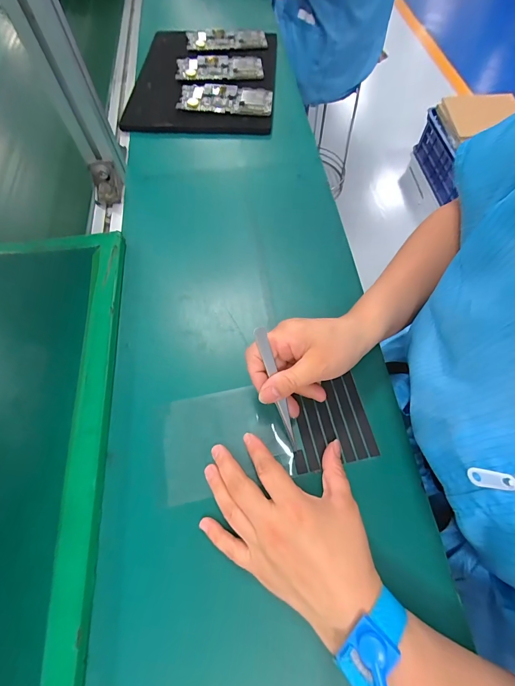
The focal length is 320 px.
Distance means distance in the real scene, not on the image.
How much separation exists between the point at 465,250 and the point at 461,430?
148 mm

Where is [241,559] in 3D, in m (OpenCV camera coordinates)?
(-0.013, 0.175, 0.264)

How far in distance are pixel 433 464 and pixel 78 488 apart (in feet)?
0.975

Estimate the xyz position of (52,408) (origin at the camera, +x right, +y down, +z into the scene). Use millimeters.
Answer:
(-511, 164, 805)

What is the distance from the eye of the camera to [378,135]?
1.535 metres

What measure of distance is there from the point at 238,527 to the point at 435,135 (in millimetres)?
1610

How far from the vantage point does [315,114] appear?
140.5cm

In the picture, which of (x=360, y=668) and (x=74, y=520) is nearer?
(x=360, y=668)

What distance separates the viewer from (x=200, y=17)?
2.603 ft

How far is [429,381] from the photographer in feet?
0.864

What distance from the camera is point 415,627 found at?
0.717 ft

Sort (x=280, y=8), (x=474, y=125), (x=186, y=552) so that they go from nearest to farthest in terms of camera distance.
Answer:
(x=186, y=552)
(x=280, y=8)
(x=474, y=125)

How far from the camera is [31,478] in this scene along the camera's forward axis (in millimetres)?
725

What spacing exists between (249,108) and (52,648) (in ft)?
2.254

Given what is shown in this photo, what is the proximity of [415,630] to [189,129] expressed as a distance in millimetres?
646

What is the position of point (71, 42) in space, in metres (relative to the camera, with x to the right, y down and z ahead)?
(-0.197, -0.319, 0.335)

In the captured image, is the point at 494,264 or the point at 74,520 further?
the point at 74,520

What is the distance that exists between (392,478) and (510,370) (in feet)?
0.505

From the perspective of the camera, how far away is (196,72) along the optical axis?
0.559 metres

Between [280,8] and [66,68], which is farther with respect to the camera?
[280,8]

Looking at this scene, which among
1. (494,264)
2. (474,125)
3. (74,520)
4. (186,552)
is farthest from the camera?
(474,125)

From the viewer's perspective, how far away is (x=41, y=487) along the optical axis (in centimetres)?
72.7

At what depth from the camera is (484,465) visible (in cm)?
20.0
